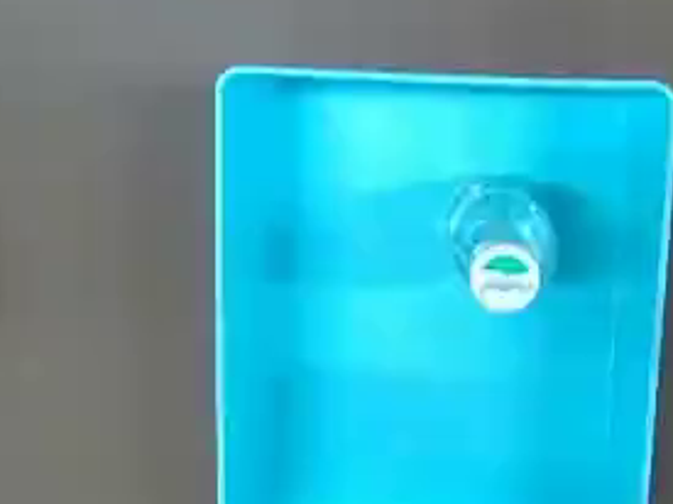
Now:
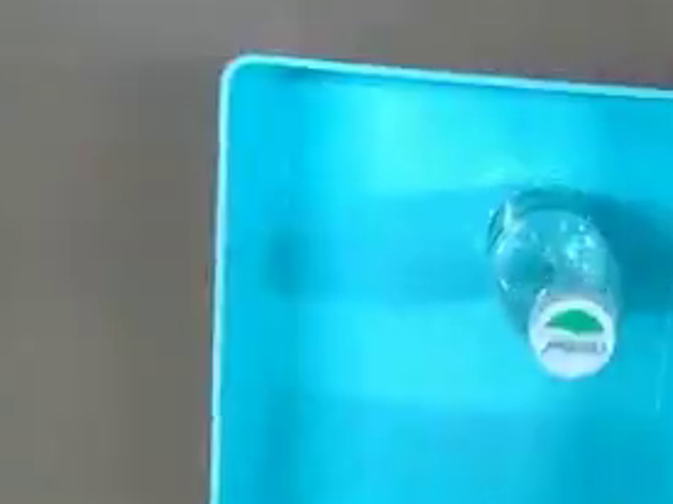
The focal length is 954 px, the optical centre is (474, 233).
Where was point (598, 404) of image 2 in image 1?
[551, 367]
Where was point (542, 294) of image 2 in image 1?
[481, 247]
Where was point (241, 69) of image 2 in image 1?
[231, 80]
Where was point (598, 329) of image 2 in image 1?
[524, 270]
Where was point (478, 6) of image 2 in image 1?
[433, 25]
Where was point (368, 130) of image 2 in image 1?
[344, 135]
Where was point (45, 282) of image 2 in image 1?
[72, 278]
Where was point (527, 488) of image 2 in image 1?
[496, 445]
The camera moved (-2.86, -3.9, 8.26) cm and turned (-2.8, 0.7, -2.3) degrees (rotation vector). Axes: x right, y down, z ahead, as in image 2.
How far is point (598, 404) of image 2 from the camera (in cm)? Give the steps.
In image 1: (551, 367)
Lens distortion: small
With the camera's turn undone = (551, 367) rotated by (2.8, -0.7, 2.3) degrees = (534, 322)
Shift in y = 322 - 404 = -82 px
Pixels from centre = 322 - 233 = 89 px
Depth = (focal length * move down - pixels from centre * move ahead) / shift = (954 * (-3.9) - 89 * 8.26) / (-82) = (-3720.6 - 735.14) / (-82) = -4455.74 / (-82) = 54.3 cm
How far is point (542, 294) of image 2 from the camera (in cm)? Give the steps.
In image 1: (481, 247)
Lens distortion: small
With the camera's turn undone = (481, 247) rotated by (2.8, -0.7, 2.3) degrees = (470, 200)
Shift in y = 200 - 294 = -94 px
Pixels from centre = 200 - 233 = -33 px
Depth = (focal length * move down - pixels from centre * move ahead) / shift = (954 * (-3.9) - (-33) * 8.26) / (-94) = (-3720.6 - (-272.58)) / (-94) = -3448.02 / (-94) = 36.7 cm
